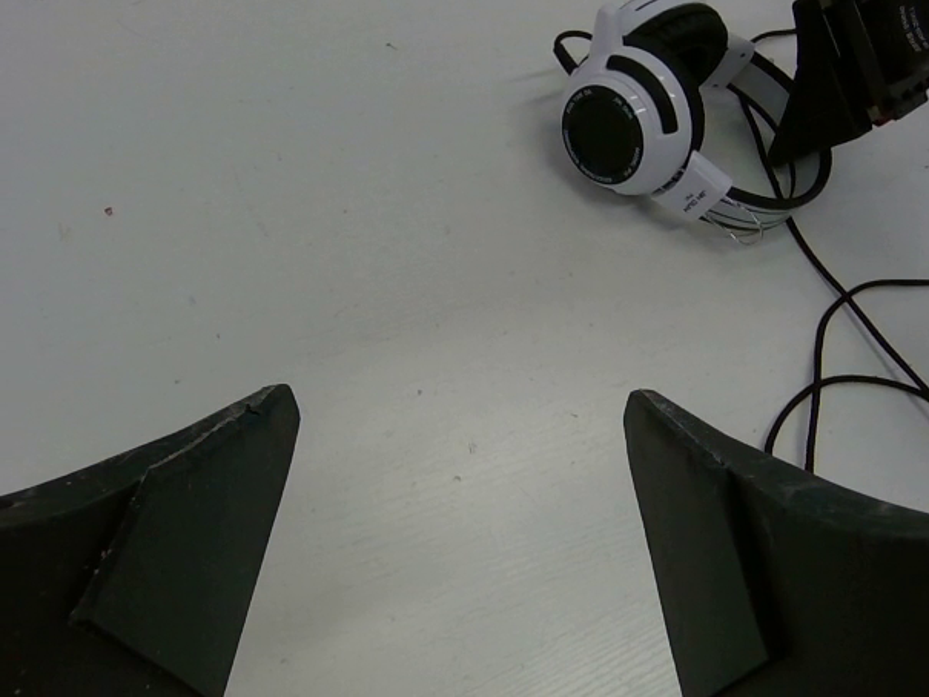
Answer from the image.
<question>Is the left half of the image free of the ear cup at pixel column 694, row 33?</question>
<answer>Yes</answer>
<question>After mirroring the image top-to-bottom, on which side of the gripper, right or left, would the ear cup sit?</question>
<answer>Right</answer>
